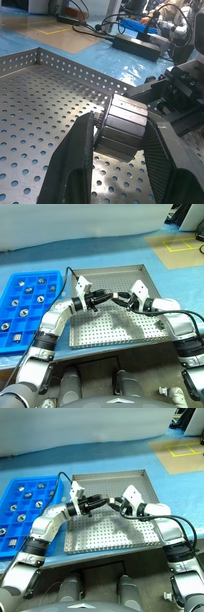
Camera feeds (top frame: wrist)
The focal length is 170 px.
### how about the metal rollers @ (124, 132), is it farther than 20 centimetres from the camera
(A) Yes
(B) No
(B) No

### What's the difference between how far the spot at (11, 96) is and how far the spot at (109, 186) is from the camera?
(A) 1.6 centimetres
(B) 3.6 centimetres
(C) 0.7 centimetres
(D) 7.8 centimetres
(D) 7.8 centimetres

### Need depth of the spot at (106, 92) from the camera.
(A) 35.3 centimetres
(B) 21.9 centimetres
(A) 35.3 centimetres

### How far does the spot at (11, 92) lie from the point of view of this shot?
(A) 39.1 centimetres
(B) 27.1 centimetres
(B) 27.1 centimetres

